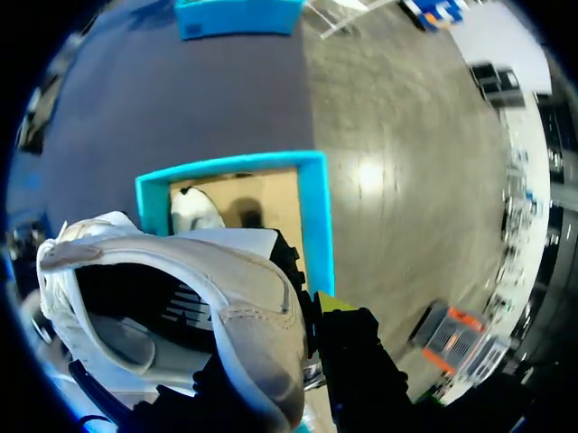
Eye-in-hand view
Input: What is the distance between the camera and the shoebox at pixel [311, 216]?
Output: Roughly 37.4 cm from the viewpoint.
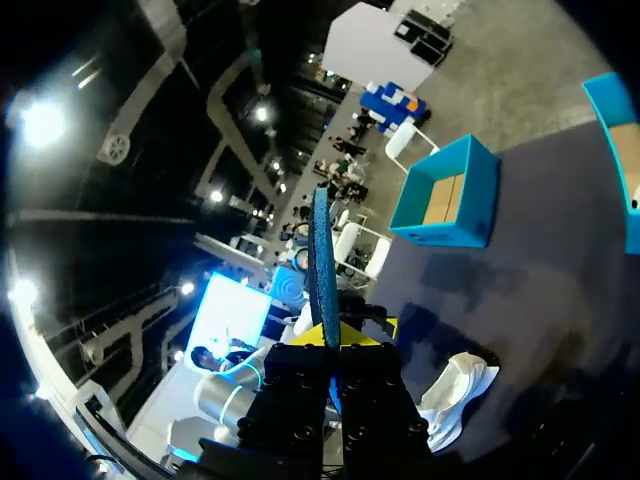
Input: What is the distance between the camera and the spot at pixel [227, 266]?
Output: Roughly 591.8 cm from the viewpoint.
